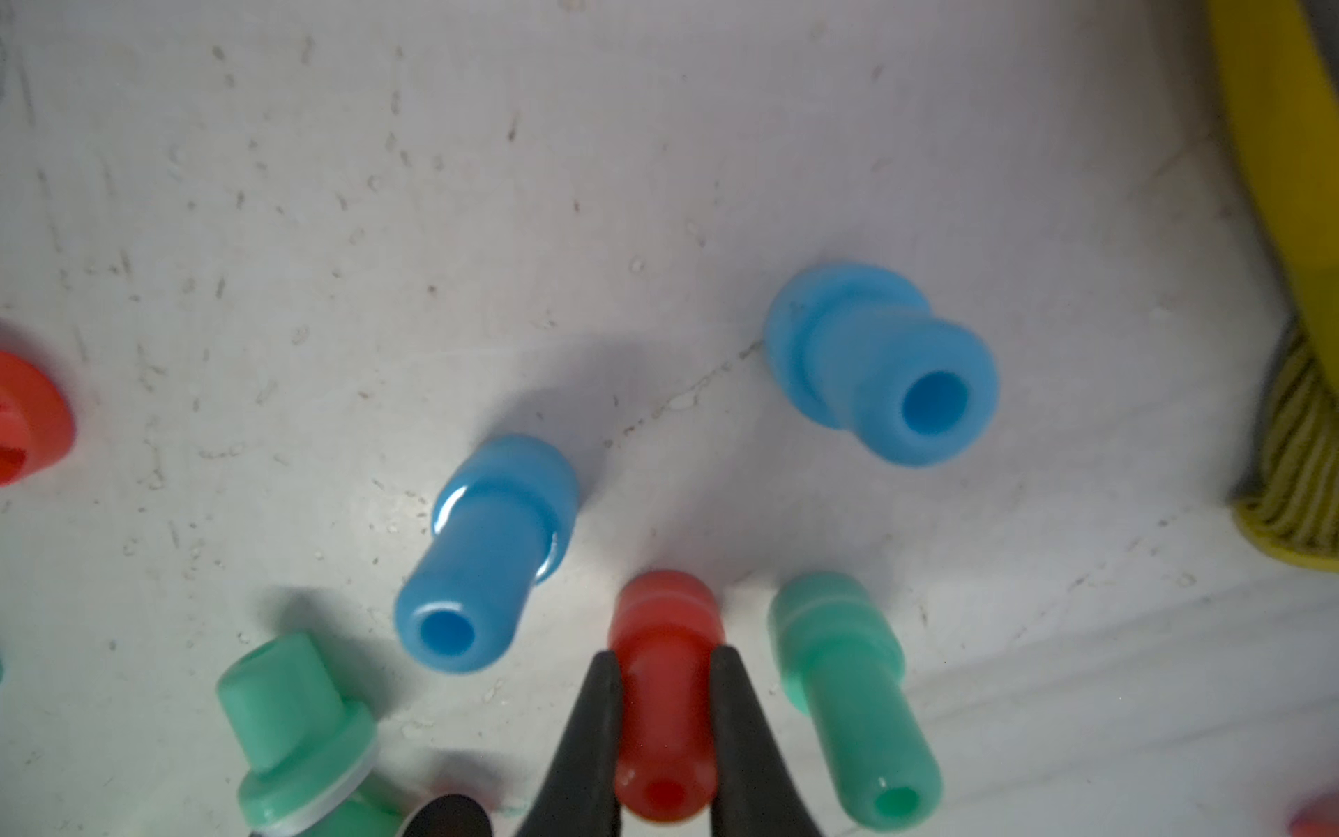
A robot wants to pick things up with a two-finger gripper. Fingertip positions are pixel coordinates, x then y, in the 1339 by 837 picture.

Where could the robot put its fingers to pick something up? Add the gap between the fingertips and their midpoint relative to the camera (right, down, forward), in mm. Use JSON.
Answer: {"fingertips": [[759, 456], [930, 206]], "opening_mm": 48, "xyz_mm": [31, -11, 82]}

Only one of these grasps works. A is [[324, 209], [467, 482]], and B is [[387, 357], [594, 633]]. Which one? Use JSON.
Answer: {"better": "B", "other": "finger_hits_object"}

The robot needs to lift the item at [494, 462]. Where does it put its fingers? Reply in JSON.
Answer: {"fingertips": [[398, 444], [615, 563]]}

